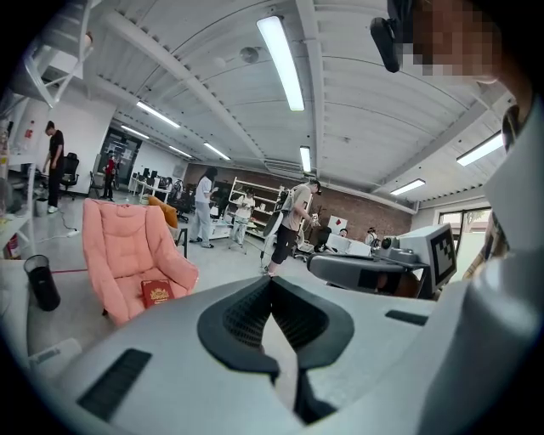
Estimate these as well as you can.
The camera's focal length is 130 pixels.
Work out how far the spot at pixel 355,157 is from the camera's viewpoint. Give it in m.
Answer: It's about 2.57 m away.
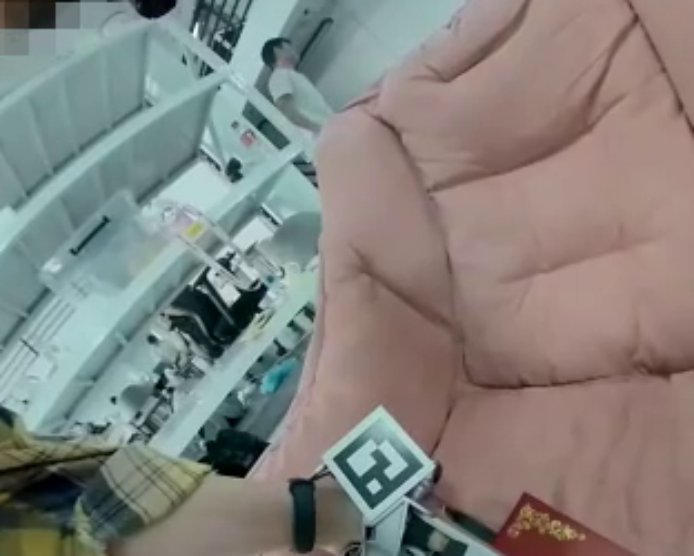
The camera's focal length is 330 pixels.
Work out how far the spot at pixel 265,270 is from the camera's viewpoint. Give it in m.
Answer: It's about 1.38 m away.
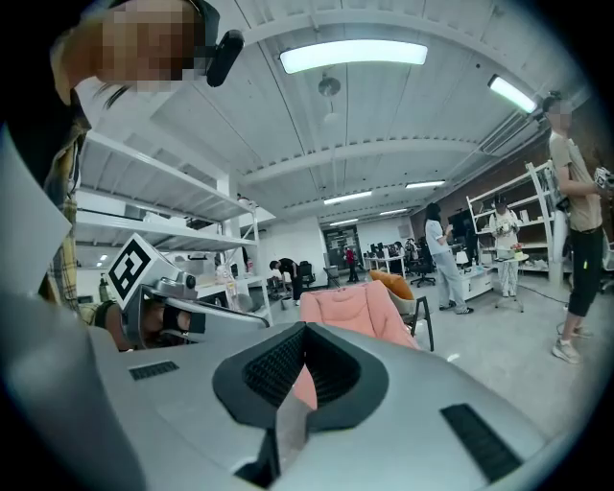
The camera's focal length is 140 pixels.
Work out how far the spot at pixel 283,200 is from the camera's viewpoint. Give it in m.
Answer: It's about 3.95 m away.
